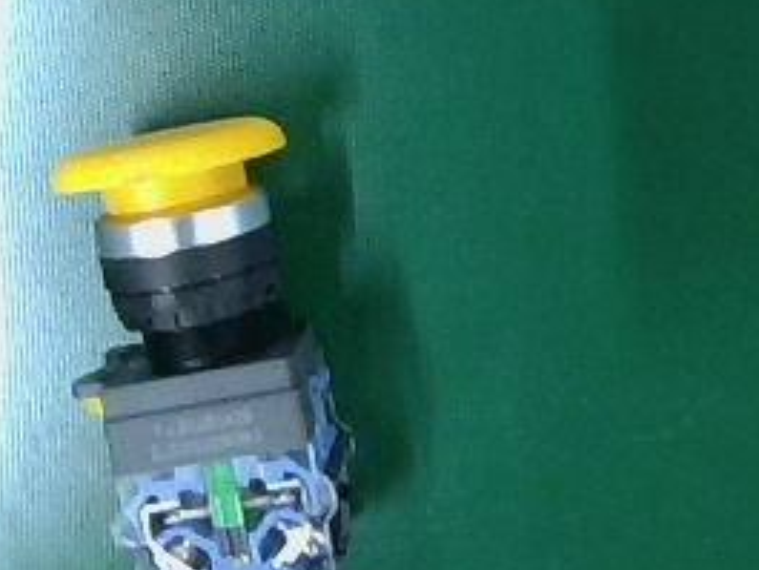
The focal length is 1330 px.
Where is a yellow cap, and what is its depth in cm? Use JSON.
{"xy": [184, 167], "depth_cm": 21.9}
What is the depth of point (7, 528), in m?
0.248
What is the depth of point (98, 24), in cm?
24.3
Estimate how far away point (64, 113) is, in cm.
24.5
